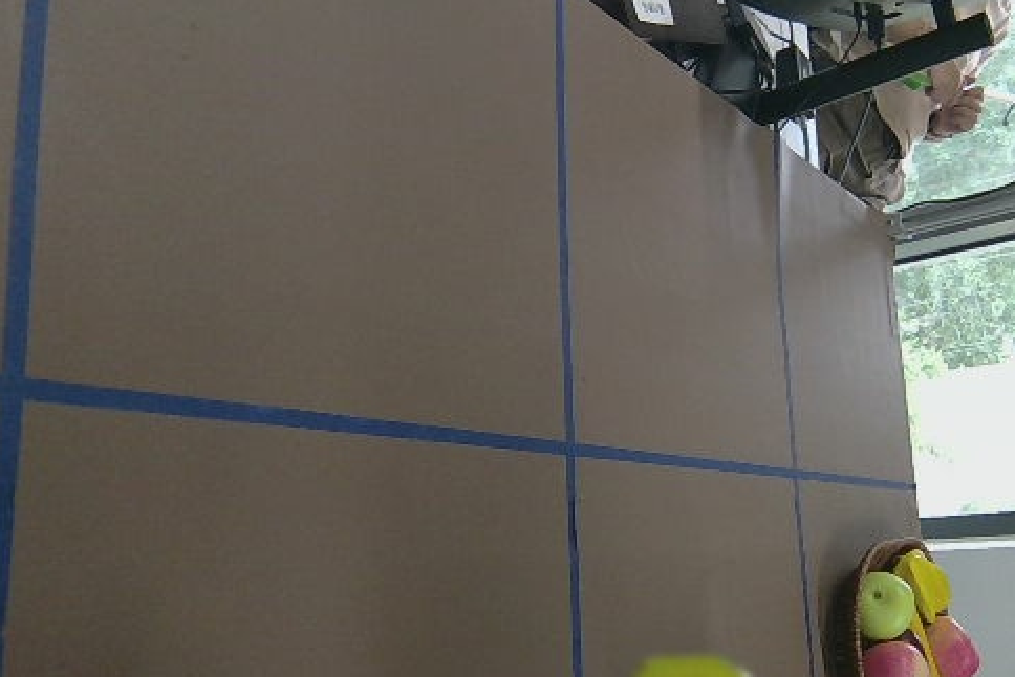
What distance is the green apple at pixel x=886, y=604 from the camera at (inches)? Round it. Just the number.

43

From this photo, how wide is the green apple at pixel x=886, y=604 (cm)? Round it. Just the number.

6

